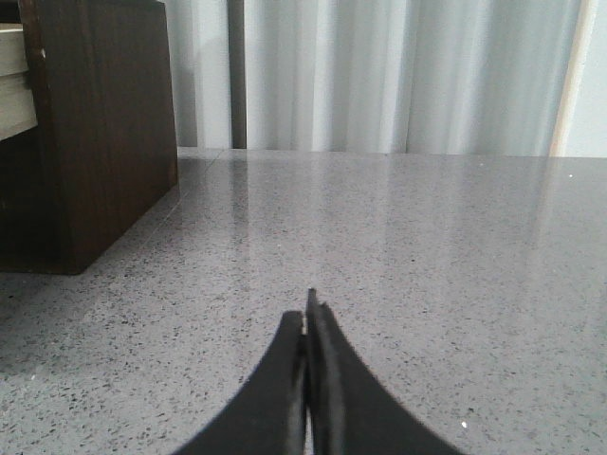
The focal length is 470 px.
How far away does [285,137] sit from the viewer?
0.77 m

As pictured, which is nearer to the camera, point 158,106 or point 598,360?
point 598,360

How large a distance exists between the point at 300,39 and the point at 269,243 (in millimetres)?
409

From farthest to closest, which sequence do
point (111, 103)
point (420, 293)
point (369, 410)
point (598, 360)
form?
point (111, 103), point (420, 293), point (598, 360), point (369, 410)

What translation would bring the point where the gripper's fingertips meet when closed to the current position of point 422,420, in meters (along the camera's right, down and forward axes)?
(0.057, 0.069, 0.116)

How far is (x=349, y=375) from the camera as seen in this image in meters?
0.08

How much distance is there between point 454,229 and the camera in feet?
1.52

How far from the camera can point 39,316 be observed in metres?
0.31

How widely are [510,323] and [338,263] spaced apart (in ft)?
0.45

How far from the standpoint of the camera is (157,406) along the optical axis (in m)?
0.24

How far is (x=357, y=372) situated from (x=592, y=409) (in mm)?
223

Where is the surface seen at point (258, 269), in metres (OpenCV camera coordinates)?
(-0.034, 0.043, 0.375)

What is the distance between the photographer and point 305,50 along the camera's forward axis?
715 millimetres

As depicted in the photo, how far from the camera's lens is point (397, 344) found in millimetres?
288

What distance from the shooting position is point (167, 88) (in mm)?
528

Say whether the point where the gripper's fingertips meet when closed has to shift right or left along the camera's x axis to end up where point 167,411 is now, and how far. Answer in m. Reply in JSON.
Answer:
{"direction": "left", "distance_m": 0.069}

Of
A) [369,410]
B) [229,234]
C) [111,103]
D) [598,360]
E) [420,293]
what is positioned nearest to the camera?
[369,410]

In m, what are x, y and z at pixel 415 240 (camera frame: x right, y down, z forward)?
(0.109, 0.022, 0.440)

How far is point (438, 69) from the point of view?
2.398 ft

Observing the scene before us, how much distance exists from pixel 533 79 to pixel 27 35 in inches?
27.16

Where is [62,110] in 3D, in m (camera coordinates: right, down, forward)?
(-0.163, -0.073, 0.323)

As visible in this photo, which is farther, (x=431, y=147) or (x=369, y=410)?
(x=431, y=147)

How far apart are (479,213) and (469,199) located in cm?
4.8

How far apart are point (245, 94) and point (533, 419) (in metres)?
0.62

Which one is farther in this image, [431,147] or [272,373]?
[431,147]

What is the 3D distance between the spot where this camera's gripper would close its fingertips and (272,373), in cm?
3.5

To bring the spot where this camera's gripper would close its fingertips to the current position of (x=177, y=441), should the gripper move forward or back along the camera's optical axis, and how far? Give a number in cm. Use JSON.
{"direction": "forward", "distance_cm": 10.0}
